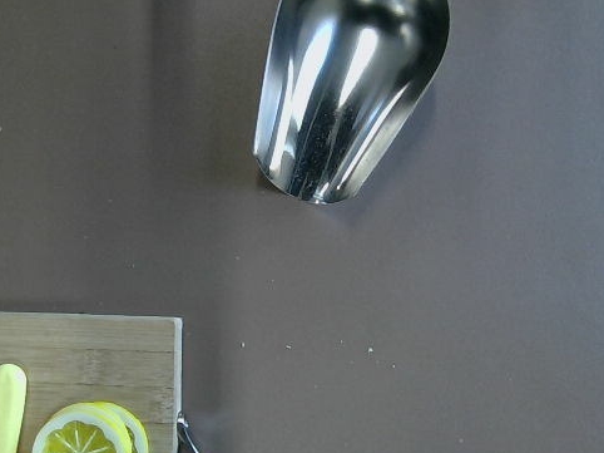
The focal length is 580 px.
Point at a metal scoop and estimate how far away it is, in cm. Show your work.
Location: (350, 89)
Edge pixels: (264, 75), (419, 103)
Size in the image = √((419 - 264)² + (103 - 75)²) = 158 px
Actual size ≈ 9.0 cm
Distance = focal length × actual size / size in the image = 580 × 9.0 / 158 = 33.0 cm
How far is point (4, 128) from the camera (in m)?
0.374
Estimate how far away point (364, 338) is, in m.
0.367
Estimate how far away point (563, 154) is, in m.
0.357
